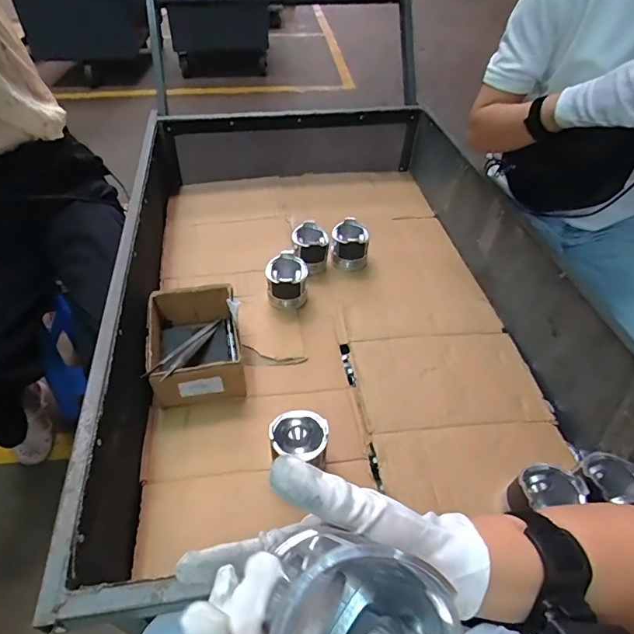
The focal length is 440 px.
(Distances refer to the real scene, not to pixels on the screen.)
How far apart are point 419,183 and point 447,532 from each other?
1249mm

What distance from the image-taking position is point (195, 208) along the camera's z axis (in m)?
1.181

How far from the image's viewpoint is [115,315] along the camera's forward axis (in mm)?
632

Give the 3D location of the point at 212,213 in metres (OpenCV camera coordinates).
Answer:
(-0.280, -0.276, 1.181)

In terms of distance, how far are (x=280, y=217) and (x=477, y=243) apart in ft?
1.647

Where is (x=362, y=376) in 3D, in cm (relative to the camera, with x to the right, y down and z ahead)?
(8.2, 10.9, 81.8)

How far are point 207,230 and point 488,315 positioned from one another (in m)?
0.712

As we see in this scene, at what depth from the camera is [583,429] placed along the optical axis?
755mm

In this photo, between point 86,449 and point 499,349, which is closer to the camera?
point 86,449

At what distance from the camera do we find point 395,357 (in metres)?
0.844

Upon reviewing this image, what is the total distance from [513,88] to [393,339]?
22.72 inches

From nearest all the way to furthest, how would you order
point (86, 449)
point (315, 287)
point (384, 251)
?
point (86, 449)
point (315, 287)
point (384, 251)

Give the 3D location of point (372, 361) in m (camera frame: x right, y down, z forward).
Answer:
(0.102, 0.084, 0.836)

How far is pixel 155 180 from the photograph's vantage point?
44.14 inches

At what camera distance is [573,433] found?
78.3 centimetres

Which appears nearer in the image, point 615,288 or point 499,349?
point 499,349

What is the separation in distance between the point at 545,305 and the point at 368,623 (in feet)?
2.397

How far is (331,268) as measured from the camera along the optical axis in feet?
3.442

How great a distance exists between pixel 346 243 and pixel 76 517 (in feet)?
2.438

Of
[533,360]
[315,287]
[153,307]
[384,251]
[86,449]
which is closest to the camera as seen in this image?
[86,449]

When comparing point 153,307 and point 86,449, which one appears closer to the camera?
point 86,449

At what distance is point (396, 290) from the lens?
1024mm

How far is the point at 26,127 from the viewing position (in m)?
0.837
